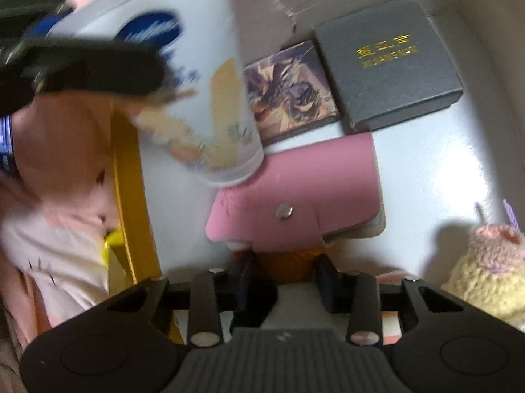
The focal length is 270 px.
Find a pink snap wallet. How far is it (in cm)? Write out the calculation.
Position in the image: (301, 195)
Edge pixels: (282, 151), (302, 249)
Size in pixels = sqrt((302 - 282)^2 + (249 - 151)^2) = 100 px
True size ≈ 5.6 cm
Distance from the camera = focal length * true size / size in pixels = 270 * 5.6 / 100 = 15.1 cm
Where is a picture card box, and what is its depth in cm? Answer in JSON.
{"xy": [290, 93], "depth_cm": 15.7}
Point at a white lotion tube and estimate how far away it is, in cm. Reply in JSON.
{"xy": [203, 96], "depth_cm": 8.6}
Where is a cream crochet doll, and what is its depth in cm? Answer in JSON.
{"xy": [508, 271], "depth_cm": 8.6}
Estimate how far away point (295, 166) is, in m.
0.149
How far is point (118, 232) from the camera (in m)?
0.238
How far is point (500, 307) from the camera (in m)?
0.085
